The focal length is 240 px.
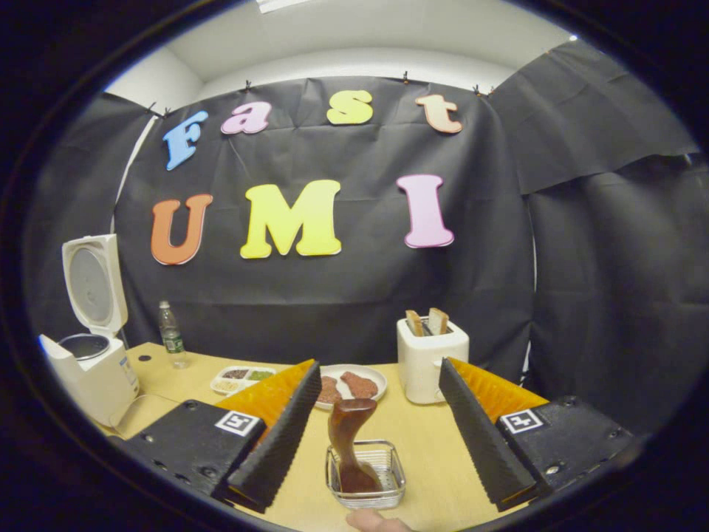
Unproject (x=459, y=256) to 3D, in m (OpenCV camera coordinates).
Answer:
(0.370, -0.039, 0.784)

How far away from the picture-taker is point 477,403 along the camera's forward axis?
0.079 m

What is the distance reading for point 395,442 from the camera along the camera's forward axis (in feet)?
0.920

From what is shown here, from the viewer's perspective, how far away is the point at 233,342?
2.437 feet

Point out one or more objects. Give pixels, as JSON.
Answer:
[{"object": "wire holder", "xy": [365, 473]}, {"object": "wooden spoon", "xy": [348, 443]}]

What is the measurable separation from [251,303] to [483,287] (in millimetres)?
832

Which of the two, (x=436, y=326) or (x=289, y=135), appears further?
(x=289, y=135)

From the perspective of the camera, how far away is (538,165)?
64.1cm

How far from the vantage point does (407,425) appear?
0.327 m

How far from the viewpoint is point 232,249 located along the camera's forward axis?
76.4cm

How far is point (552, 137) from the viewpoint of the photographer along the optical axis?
1.729 feet

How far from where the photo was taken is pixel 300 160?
826 mm

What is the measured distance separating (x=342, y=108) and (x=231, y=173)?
1.883 ft

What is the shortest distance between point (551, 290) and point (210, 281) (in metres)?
1.251

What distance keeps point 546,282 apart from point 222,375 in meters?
1.129

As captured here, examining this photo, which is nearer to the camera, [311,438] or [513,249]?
[311,438]

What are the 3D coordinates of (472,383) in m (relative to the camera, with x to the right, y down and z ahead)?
(0.061, 0.072, 0.100)

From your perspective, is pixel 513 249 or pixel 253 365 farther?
pixel 513 249
